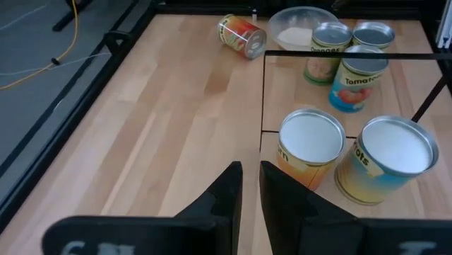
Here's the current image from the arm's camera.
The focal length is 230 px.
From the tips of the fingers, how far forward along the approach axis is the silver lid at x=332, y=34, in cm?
35 cm
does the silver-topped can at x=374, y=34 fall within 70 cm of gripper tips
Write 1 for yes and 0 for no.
1
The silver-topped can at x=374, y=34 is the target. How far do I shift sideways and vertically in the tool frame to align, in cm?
right: 25 cm / up: 8 cm
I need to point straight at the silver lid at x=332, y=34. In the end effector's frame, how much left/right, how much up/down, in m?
right: 0.18 m / up: 0.08 m
